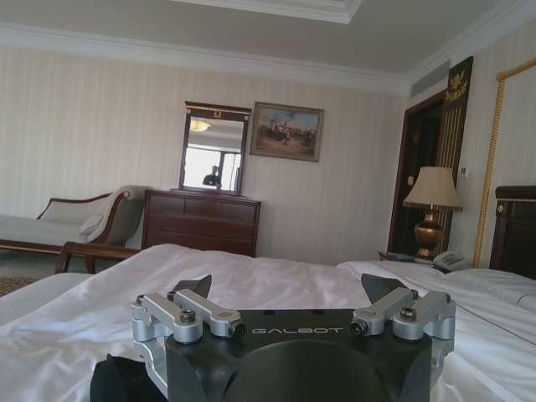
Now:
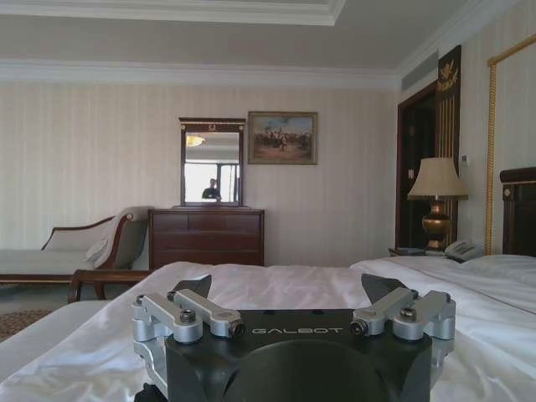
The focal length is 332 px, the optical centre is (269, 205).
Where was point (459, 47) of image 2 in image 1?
[471, 58]
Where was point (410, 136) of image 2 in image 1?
[414, 143]
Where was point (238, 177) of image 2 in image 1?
[238, 166]
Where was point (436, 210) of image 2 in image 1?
[430, 219]
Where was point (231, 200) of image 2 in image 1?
[231, 189]
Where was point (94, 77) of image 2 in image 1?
[104, 52]
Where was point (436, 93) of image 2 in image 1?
[444, 102]
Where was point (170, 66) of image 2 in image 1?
[181, 49]
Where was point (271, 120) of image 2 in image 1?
[277, 113]
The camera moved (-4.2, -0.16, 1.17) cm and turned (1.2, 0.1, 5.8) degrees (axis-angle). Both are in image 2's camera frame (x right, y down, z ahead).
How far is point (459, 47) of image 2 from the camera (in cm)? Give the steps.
In image 1: (471, 58)
Lens distortion: small
Without the rotation = (471, 58) rotated by (-1.2, -0.1, -5.8) degrees = (453, 47)
Shift in x = 453 - 459 = -6 px, too small to triangulate
Depth ≈ 257.1 cm
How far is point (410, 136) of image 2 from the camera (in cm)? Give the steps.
In image 1: (414, 143)
Lens distortion: small
Without the rotation = (414, 143) rotated by (-1.2, -0.1, -5.8) degrees = (406, 136)
Shift in x = 406 - 410 = -4 px, too small to triangulate
Depth ≈ 354.3 cm
